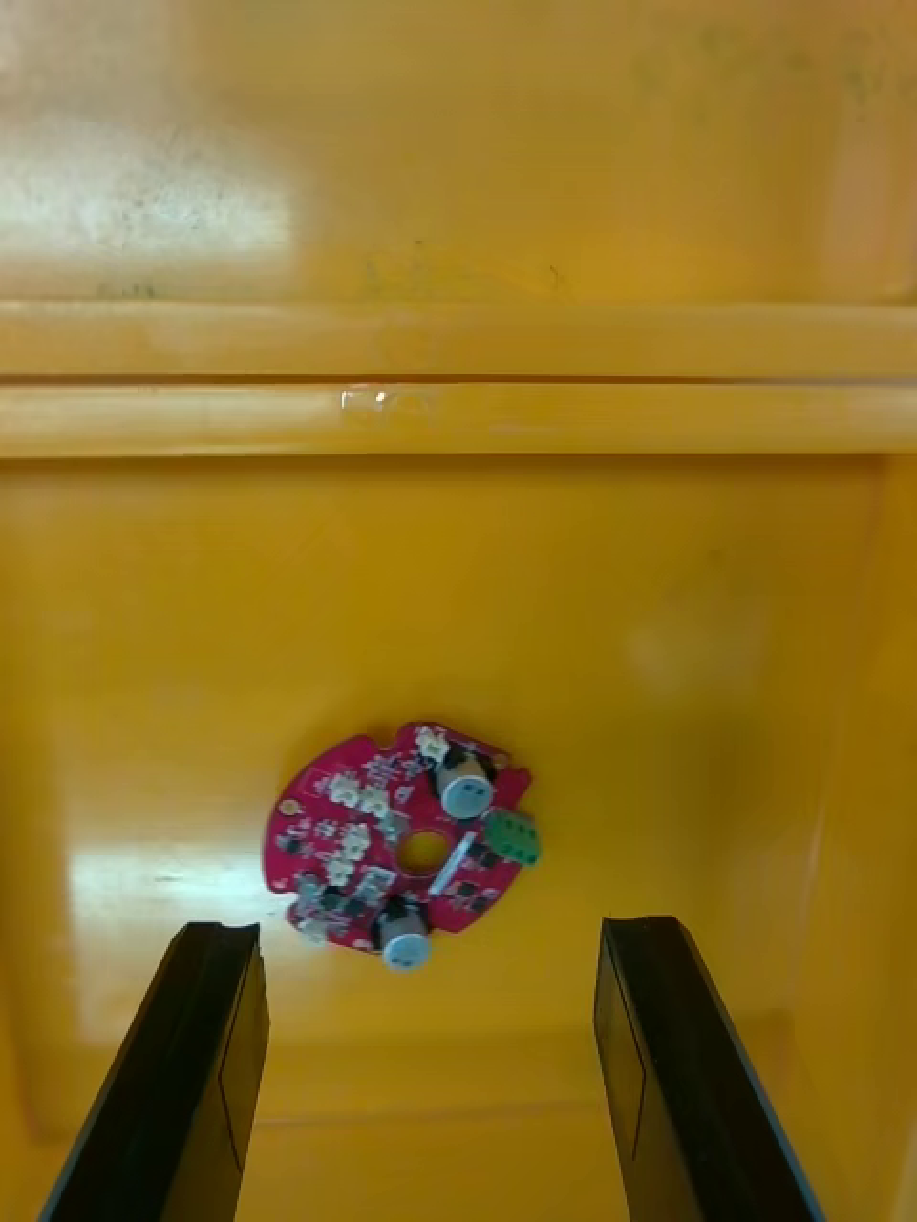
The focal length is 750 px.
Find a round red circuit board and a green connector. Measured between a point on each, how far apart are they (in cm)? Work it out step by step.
Round red circuit board: at (342, 837), depth ≈ 24.5 cm
Green connector: at (514, 837), depth ≈ 24.8 cm
Gap across the image ≈ 5.6 cm
Depth gap = 24.8 - 24.5 = 0.3 cm
Distance = √(gap across the image² + depth gap²) = √(5.6² + 0.3²) = 5.6 cm
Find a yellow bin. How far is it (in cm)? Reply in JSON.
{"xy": [616, 405], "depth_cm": 16.1}
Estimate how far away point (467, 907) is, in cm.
26.6
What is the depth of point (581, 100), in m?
0.201
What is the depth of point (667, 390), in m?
0.161
